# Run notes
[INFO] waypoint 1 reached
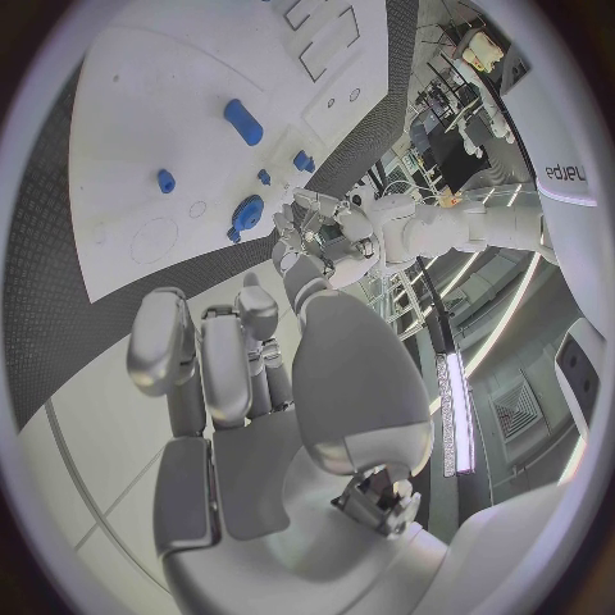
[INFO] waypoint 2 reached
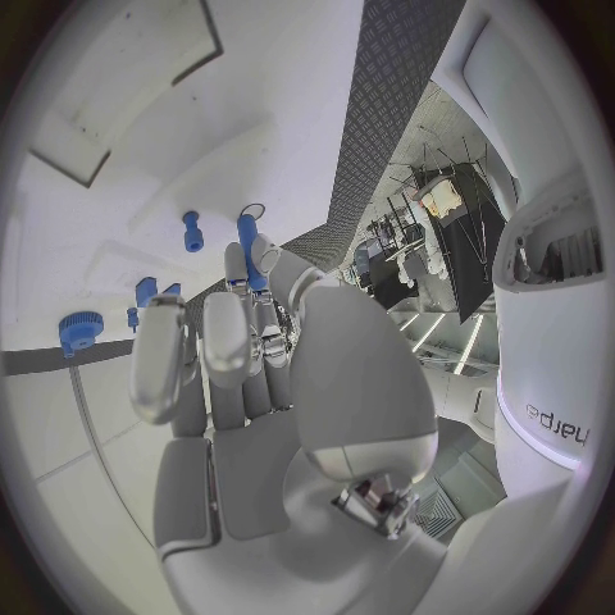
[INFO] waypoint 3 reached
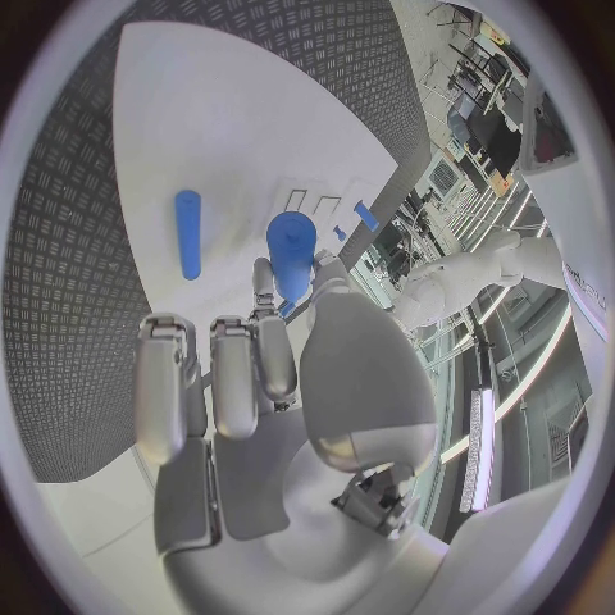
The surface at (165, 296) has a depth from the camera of 5 inches.
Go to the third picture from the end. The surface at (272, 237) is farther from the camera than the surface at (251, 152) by 12 inches.
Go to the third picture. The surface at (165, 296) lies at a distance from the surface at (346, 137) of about 8 inches.
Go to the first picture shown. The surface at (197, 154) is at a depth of 5 inches.
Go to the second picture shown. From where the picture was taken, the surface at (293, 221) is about 8 inches away.
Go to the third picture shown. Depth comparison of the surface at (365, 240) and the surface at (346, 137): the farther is the surface at (365, 240).
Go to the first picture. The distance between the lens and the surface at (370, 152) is 17 inches.
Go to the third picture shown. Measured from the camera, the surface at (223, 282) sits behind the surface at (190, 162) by 4 inches.
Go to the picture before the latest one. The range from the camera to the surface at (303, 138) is 4 inches.
